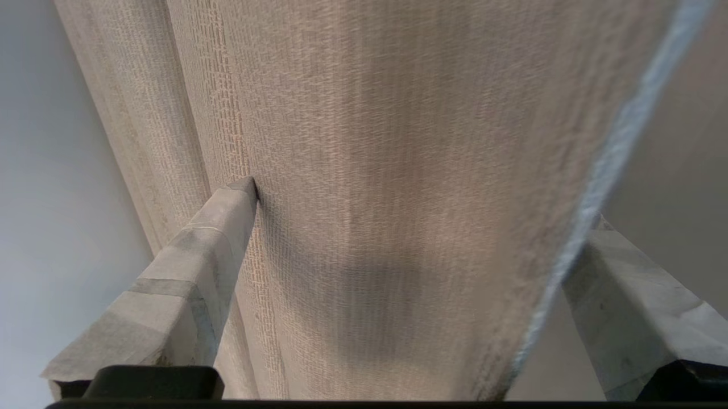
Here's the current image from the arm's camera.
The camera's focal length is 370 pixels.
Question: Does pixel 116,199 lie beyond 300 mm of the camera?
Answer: yes

